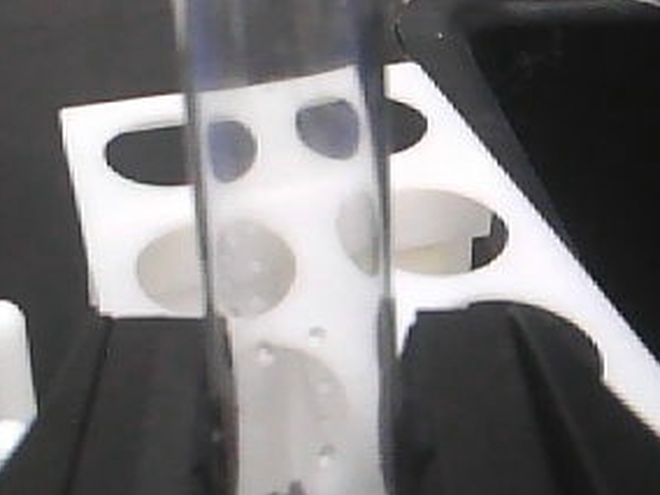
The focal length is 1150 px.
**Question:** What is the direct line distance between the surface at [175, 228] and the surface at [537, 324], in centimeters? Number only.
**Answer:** 8.1

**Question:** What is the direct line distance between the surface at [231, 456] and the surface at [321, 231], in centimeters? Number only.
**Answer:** 2.2

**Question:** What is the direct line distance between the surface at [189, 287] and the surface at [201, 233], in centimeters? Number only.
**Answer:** 7.0

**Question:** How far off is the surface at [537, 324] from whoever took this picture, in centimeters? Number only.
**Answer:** 10.9

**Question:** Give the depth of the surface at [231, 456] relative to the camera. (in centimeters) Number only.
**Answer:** 10.8

